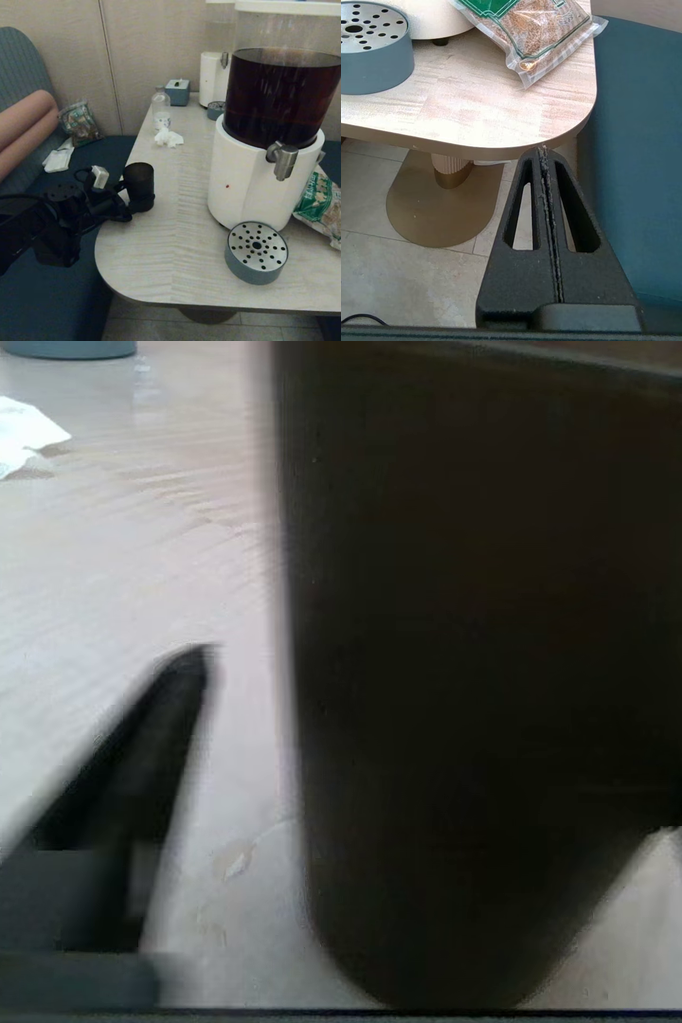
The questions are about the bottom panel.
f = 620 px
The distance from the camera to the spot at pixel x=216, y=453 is 402 mm.
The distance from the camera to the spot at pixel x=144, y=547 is 285 mm.
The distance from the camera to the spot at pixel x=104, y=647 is 221 mm.
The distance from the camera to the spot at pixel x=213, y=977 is 141 mm.
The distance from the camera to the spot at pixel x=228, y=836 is 173 mm.
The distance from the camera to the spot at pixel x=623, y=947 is 149 mm.
